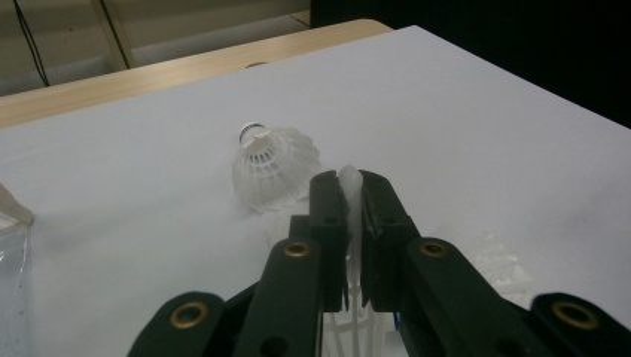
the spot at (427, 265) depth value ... 7 cm
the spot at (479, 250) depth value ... 22 cm
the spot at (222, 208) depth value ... 23 cm
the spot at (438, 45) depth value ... 44 cm
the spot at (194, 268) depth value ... 20 cm
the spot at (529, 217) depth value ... 24 cm
